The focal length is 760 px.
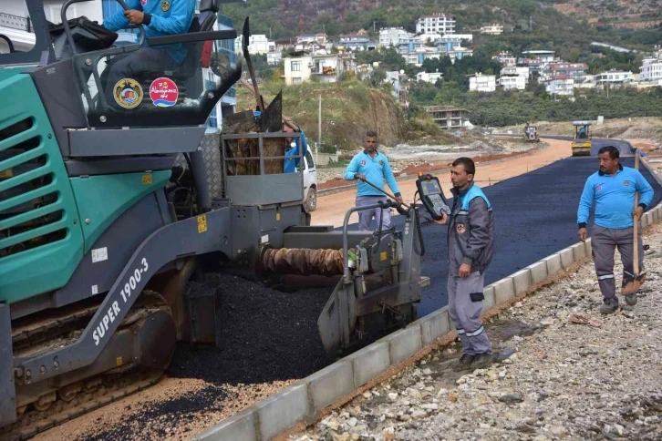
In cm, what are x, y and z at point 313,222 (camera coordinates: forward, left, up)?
(1689, 39, -5)

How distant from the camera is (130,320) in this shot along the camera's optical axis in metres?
5.67

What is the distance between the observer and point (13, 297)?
15.4 ft

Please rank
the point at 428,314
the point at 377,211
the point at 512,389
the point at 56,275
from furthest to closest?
1. the point at 377,211
2. the point at 428,314
3. the point at 512,389
4. the point at 56,275

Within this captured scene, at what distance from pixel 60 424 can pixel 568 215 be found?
1377 centimetres

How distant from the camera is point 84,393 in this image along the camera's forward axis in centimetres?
552

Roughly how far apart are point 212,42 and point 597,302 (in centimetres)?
542

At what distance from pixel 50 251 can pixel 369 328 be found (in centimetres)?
296

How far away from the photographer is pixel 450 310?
6.77 meters

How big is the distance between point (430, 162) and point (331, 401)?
3982 centimetres

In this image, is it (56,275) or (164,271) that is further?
(164,271)

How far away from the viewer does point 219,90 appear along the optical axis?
6.14 meters

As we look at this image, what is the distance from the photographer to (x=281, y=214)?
7.25m

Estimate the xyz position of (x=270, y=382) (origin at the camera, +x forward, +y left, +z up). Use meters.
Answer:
(6.17, 0.49, -1.31)

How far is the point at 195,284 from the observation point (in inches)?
252

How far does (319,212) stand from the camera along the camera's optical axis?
18.8m

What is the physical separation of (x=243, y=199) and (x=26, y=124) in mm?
2375

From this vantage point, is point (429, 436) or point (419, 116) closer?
point (429, 436)

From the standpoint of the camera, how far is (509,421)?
5.34 metres

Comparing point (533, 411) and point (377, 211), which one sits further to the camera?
point (377, 211)

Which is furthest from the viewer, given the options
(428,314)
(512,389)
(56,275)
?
(428,314)

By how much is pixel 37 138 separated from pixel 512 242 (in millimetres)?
9794

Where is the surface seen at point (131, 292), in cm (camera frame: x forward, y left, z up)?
(551, 144, -52)
